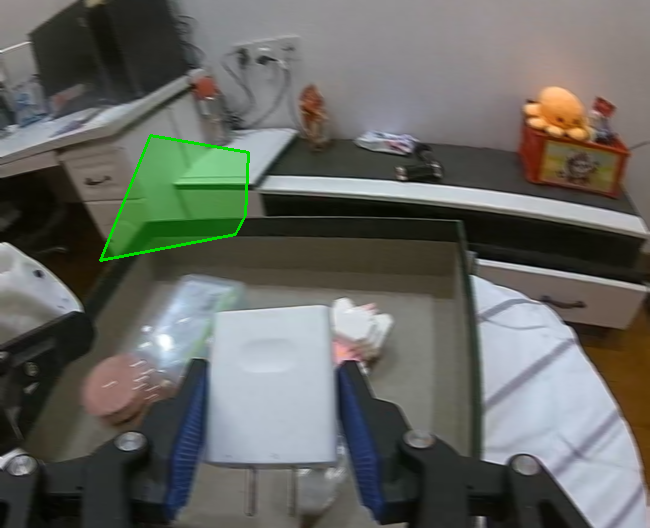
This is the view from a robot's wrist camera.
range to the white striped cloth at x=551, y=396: 21.0 cm
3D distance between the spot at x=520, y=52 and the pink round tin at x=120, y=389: 127.8 cm
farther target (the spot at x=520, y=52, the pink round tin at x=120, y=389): The spot at x=520, y=52
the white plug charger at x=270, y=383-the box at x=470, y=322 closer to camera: The white plug charger
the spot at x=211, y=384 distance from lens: 10.6 cm
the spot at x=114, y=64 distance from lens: 93.2 cm
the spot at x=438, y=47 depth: 100.0 cm
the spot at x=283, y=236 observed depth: 30.9 cm
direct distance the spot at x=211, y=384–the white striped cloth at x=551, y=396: 22.4 cm
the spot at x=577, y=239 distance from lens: 88.0 cm
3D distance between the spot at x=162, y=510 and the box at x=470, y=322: 19.6 cm
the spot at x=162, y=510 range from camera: 5.8 cm
